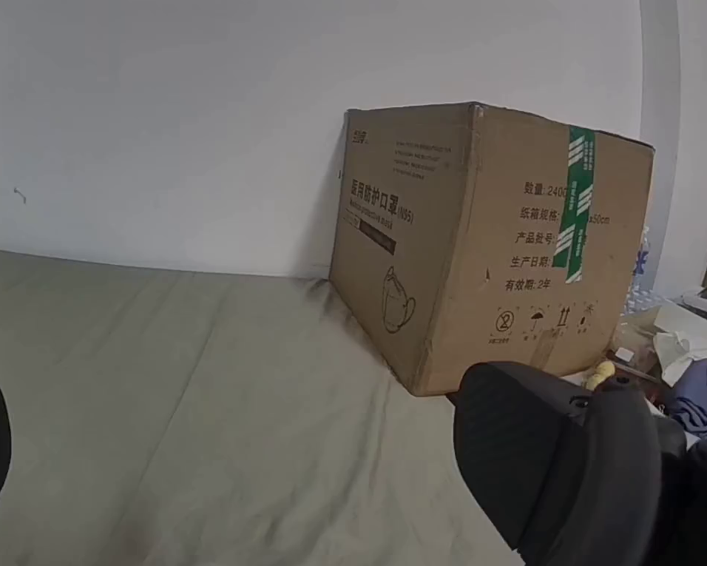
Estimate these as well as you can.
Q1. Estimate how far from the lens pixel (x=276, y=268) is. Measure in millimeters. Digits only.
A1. 1222

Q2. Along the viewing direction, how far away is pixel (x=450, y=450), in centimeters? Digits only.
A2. 61

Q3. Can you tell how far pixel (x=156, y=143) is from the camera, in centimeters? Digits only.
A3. 98

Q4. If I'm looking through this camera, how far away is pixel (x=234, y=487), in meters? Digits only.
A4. 0.47

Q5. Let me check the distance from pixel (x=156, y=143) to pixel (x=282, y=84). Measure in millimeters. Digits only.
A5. 382

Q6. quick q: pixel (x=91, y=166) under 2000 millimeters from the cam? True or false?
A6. True

